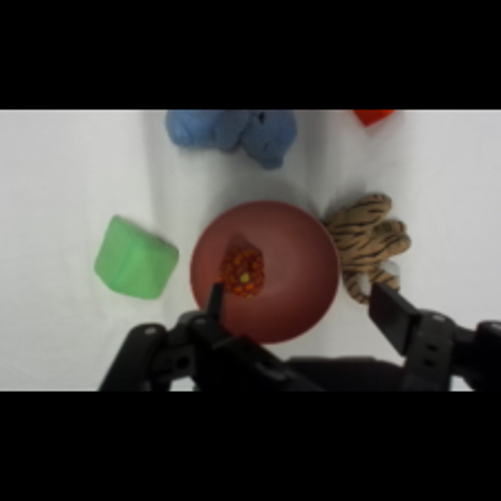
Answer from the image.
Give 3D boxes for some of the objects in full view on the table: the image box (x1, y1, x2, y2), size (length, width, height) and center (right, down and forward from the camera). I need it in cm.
green block: [94, 217, 179, 300]; [9.7, 8.2, 4.8]; [-15.0, 1.3, 35.0] cm
red bowl: [190, 201, 340, 344]; [17.1, 17.1, 5.5]; [1.9, 2.6, 34.9] cm

